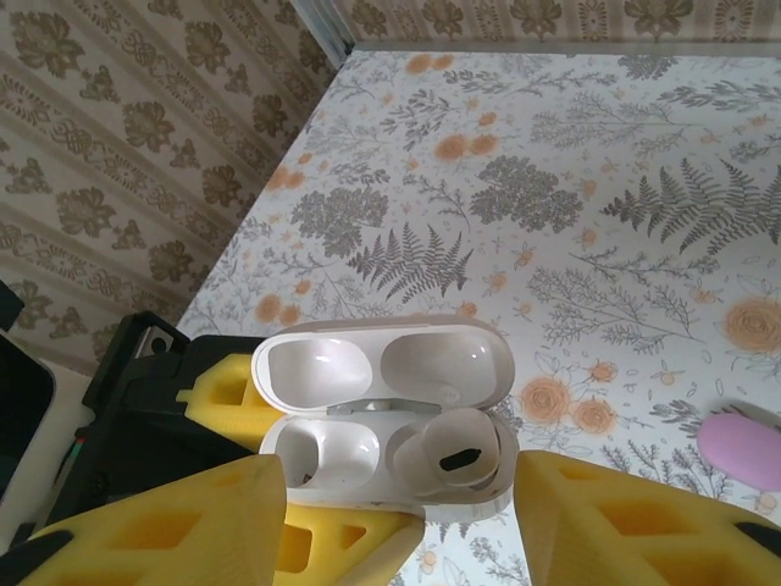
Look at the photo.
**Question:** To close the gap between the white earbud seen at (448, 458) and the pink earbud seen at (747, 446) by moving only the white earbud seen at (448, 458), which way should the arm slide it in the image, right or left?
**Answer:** Right.

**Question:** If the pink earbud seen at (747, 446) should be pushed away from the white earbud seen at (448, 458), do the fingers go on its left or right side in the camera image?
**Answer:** Left.

